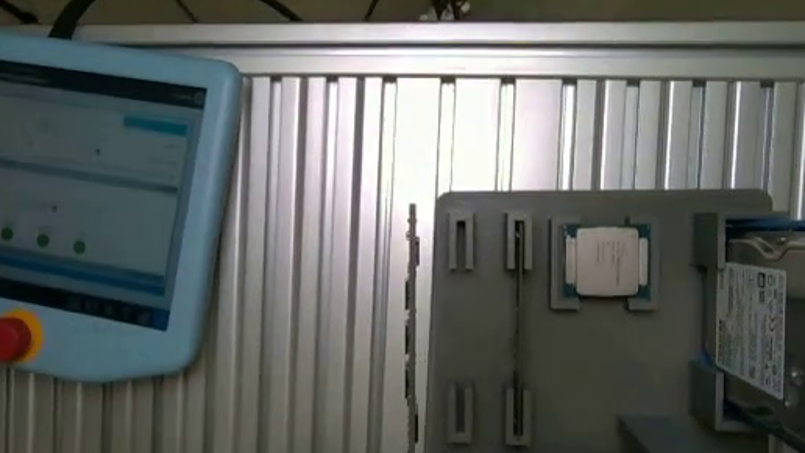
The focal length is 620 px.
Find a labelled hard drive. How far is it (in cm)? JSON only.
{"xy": [788, 283], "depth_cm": 29.2}
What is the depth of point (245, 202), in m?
0.44
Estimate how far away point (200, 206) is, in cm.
40.1
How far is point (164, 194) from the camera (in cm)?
40.8
